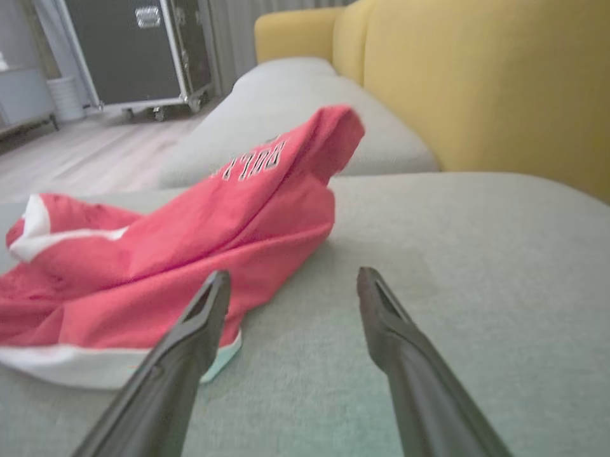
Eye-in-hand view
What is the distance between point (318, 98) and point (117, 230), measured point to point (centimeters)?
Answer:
Somewhere around 81.3 centimeters.
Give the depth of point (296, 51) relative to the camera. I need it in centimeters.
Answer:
247.6 centimeters, roughly.
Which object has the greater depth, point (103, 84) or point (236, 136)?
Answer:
Point (103, 84) is the farther one.
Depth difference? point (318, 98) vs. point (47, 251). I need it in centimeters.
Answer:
76.0 centimeters farther.
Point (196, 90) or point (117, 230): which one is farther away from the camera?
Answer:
The more distant is point (196, 90).
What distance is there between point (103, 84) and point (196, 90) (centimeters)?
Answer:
Around 66.6 centimeters, point to point.
